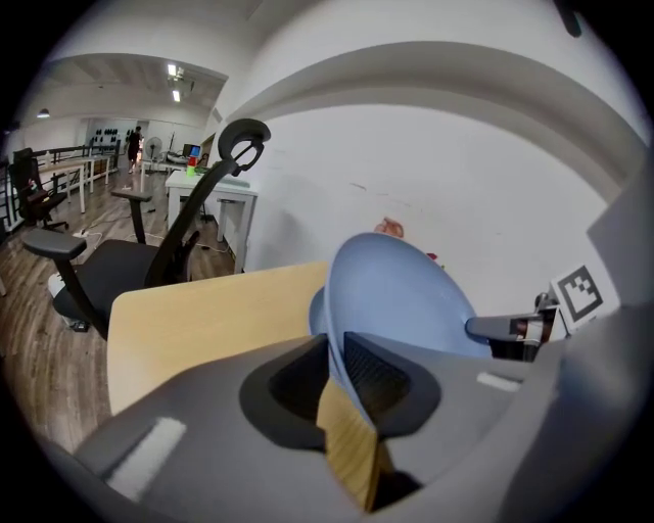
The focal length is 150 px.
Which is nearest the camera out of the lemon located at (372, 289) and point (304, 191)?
no lemon in this image
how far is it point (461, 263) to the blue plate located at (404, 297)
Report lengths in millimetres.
311 mm
